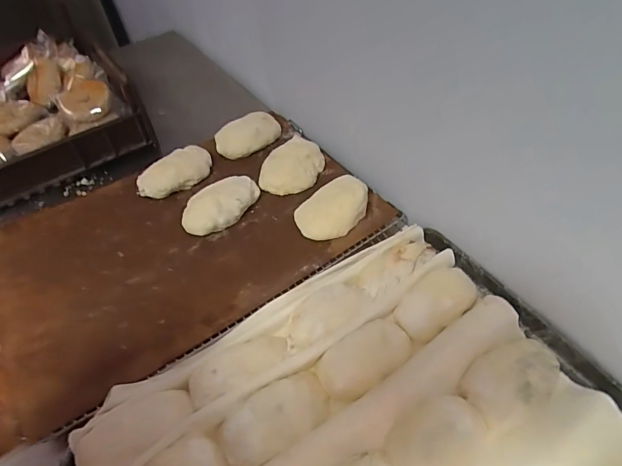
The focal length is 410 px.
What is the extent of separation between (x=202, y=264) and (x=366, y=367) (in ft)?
0.982

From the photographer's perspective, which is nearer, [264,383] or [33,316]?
[264,383]

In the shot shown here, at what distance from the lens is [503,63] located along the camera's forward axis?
60.6cm

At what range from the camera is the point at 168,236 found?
26.58 inches

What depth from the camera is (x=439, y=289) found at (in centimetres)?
57.4

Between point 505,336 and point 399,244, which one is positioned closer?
point 505,336

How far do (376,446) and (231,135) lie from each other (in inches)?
22.69

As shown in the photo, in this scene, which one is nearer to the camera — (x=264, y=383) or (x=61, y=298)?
(x=264, y=383)

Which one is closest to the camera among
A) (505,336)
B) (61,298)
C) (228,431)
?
(228,431)

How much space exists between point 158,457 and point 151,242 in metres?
0.330

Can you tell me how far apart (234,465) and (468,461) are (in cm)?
26.6

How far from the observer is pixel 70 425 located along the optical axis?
0.492m

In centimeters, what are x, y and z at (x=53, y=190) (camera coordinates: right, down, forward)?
(-48.3, -8.1, 77.0)

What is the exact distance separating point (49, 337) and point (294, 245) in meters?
0.367

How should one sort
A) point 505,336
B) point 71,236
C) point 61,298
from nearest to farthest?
point 505,336, point 61,298, point 71,236

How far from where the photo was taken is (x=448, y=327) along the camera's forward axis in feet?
1.840

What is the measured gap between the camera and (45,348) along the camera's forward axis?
1.781ft

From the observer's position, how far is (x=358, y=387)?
51.4 centimetres

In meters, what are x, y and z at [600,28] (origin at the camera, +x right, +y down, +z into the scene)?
(0.417, -0.295, 0.587)

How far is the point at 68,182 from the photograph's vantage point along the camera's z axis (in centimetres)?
77.6

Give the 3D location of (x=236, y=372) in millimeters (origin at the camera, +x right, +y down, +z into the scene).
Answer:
(-92, 173, 507)

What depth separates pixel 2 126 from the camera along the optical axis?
2.600 ft

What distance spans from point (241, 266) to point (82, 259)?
0.819 ft
